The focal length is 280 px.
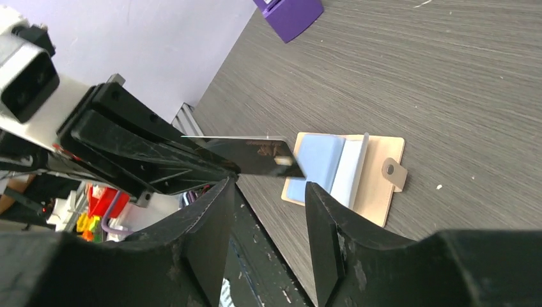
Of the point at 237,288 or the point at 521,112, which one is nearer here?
the point at 521,112

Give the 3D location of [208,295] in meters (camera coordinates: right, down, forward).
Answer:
(-0.022, 0.048, 0.093)

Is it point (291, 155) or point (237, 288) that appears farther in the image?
point (237, 288)

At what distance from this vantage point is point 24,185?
115.2cm

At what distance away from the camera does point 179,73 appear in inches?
28.47

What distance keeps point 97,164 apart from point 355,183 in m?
0.252

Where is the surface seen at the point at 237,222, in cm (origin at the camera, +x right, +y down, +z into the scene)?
(-5.9, 11.4, 46.0)

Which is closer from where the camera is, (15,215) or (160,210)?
(160,210)

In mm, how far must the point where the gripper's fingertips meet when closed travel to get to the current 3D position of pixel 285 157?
42

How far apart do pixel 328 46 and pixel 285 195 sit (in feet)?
0.823

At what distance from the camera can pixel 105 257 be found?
0.042 m

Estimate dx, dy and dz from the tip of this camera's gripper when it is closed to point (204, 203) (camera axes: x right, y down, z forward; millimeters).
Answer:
(-23, 2, -43)

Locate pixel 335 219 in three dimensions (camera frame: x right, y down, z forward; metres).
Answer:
(0.020, 0.021, 0.089)

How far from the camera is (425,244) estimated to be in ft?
0.126

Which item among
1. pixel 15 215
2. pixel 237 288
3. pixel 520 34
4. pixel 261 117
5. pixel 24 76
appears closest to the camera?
pixel 24 76

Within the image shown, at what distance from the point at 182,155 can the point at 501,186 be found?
0.273 m

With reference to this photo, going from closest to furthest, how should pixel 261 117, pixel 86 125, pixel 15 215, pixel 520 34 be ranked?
pixel 86 125 → pixel 520 34 → pixel 261 117 → pixel 15 215

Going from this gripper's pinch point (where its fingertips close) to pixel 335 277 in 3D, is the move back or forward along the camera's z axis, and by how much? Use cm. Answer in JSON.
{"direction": "back", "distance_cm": 7.3}

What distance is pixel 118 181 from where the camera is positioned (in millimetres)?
235

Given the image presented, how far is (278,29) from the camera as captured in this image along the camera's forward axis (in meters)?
0.507

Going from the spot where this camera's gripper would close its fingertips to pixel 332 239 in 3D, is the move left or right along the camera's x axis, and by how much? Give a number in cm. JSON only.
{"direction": "right", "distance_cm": 2.0}

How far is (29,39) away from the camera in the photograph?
169mm

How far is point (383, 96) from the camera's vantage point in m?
0.347

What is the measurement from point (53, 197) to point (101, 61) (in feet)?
2.996

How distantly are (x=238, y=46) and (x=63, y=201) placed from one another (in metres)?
1.106

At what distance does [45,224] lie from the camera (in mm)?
1188

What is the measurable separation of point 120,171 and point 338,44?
0.361 metres
